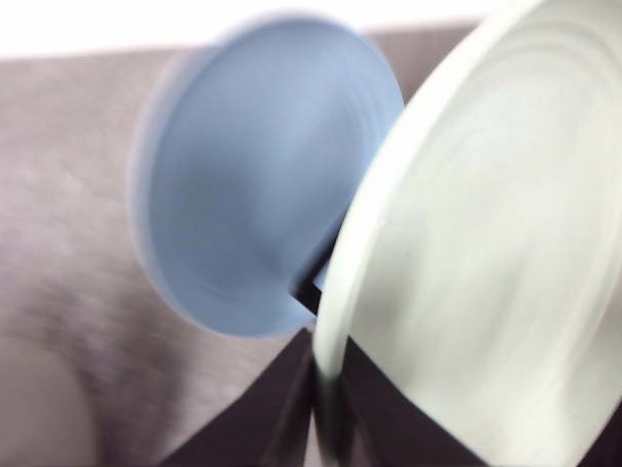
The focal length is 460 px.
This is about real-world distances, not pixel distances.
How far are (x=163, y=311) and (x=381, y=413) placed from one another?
14.62 inches

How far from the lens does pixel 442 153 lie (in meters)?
0.124

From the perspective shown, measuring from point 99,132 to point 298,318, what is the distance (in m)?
0.390

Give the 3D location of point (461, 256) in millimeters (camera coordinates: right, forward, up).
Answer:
(48, 147, -8)

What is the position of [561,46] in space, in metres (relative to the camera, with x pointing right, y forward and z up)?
(0.070, 0.129, 0.053)

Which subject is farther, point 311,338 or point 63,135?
point 63,135

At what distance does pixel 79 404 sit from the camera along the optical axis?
0.363 m

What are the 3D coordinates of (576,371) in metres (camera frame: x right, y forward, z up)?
(0.114, 0.196, -0.059)

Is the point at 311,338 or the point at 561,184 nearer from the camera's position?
the point at 311,338

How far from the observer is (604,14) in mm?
130

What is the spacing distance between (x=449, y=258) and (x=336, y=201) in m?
0.197

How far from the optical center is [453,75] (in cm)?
8.9

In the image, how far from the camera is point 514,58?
0.401 feet

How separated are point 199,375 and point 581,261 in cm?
30.0

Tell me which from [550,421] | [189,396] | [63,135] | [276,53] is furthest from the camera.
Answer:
[63,135]

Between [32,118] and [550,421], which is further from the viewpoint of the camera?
[32,118]

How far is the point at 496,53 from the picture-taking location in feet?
0.384

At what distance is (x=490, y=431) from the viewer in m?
0.174

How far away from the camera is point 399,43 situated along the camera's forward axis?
0.464m

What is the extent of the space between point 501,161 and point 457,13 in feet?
1.210

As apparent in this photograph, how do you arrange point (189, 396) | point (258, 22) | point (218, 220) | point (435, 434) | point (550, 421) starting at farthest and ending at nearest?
point (189, 396)
point (218, 220)
point (258, 22)
point (550, 421)
point (435, 434)

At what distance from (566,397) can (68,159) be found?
0.570 m

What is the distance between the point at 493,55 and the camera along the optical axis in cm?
11.7
